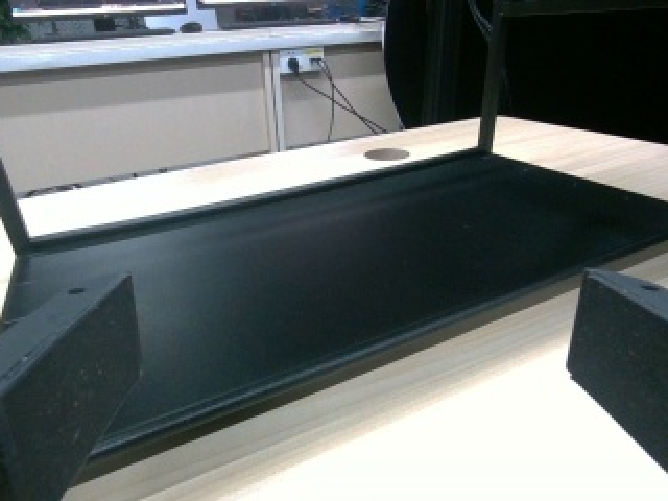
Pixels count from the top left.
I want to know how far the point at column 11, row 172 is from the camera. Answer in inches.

51.5

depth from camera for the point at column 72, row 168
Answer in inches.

54.0

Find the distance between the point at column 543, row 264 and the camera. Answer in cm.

30.9

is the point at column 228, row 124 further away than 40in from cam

Yes

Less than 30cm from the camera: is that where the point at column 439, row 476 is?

Yes

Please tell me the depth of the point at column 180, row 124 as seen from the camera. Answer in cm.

145.8

